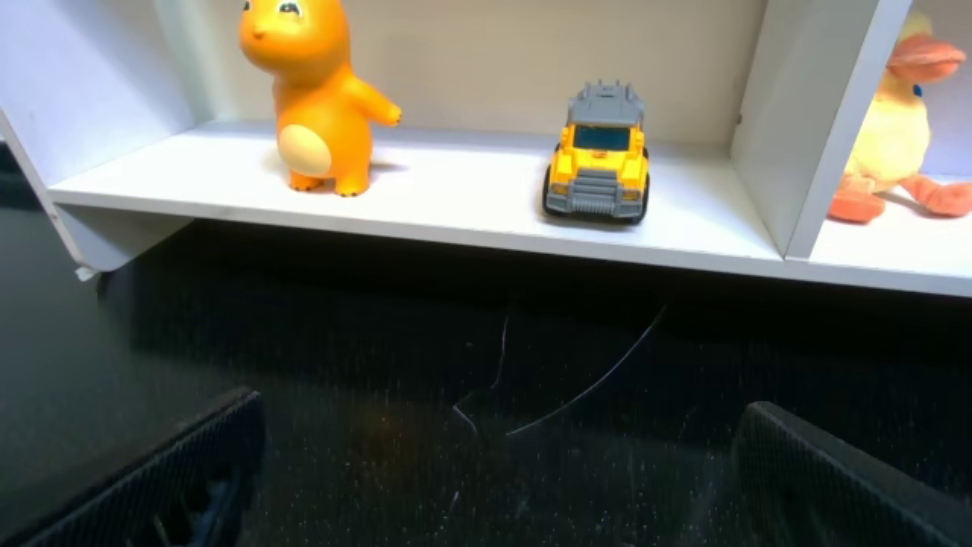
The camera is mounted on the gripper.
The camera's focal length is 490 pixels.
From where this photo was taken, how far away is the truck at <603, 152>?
28.6 centimeters
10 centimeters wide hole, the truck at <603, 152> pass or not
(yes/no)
Yes
